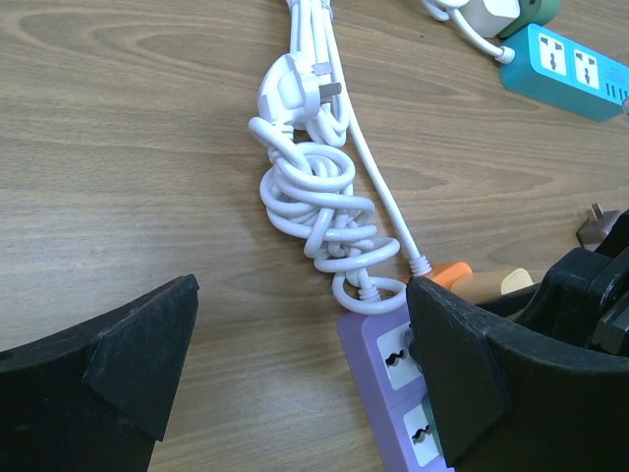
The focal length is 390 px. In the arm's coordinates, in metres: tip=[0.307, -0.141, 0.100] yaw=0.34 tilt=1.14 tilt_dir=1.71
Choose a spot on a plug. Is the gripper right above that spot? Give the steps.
Plug: at (291, 95)
Going straight down, the gripper lands at: (246, 297)
Gap right in the image ≈ 0.004 m
Gap up in the image ≈ 0.099 m
Image right, in the arm's axes = (cos(yaw), sin(yaw)) = (cos(0.34), sin(0.34)) = (0.943, 0.333)
Image up, in the arm's axes = (-sin(yaw), cos(yaw)) = (-0.333, 0.943)
Move = gap right * image right + gap up * image up = 0.004 * (0.943, 0.333) + 0.099 * (-0.333, 0.943) = (-0.029, 0.095) m
Target = tip + move = (0.307, -0.141) + (-0.029, 0.095) = (0.278, -0.046) m
Distance to move = sqrt((-0.029)^2 + 0.095^2) = 0.099 m
Lined up (within 0.02 m)? 0.099 >= 0.02, so no
